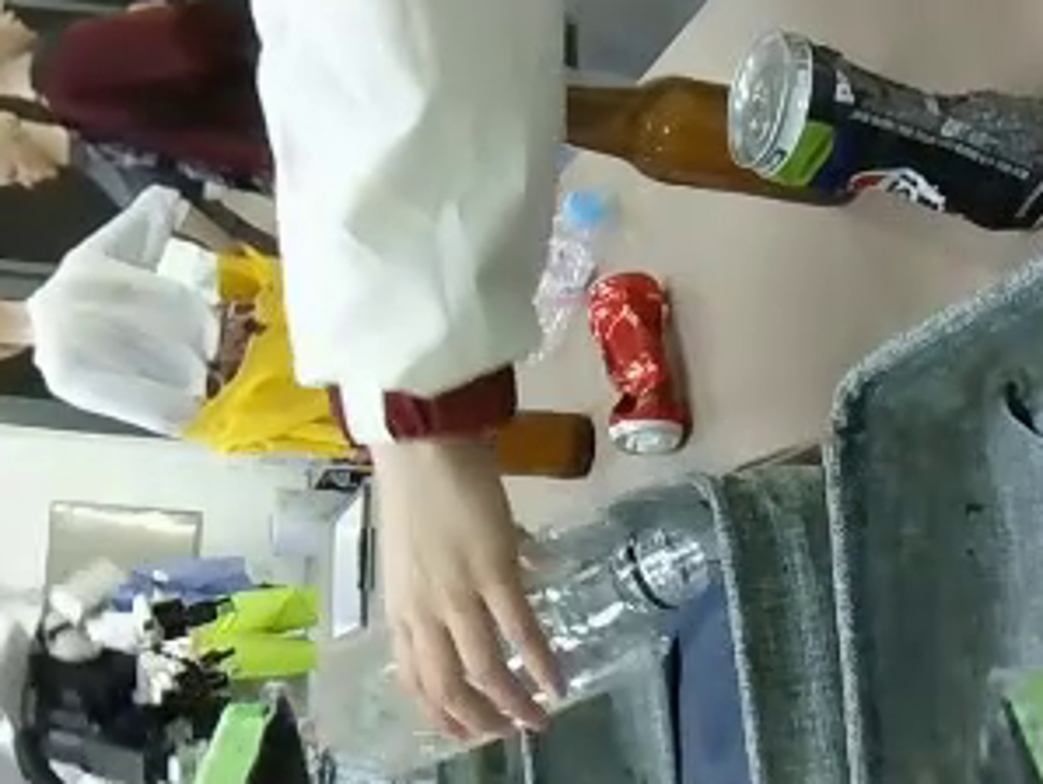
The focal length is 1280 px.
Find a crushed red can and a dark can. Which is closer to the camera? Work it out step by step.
Crushed red can: at (628, 309), depth ≈ 85.5 cm
Dark can: at (824, 124), depth ≈ 44.7 cm
Comparison: 44.7 < 85.5
Closer: dark can
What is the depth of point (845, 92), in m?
0.45
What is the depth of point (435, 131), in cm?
50.0
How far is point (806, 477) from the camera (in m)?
0.57
